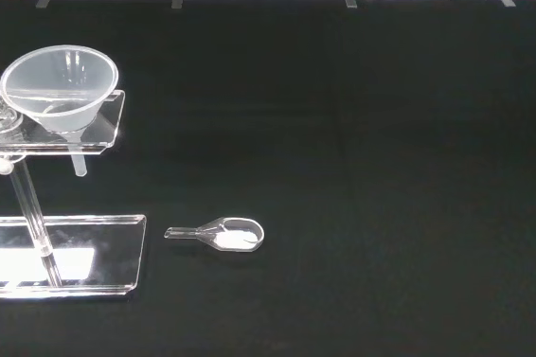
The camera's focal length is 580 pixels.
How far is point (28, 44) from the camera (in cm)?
91.9
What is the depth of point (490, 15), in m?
1.02
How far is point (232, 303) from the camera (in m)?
0.57
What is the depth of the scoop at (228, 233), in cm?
63.3
